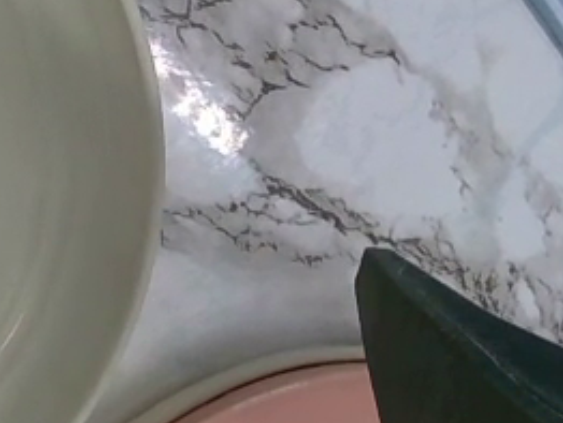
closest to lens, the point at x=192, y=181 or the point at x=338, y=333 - the point at x=192, y=181
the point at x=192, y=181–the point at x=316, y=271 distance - 5 cm
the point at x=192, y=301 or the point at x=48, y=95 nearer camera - the point at x=48, y=95
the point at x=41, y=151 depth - 19 cm
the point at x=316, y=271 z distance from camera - 26 cm
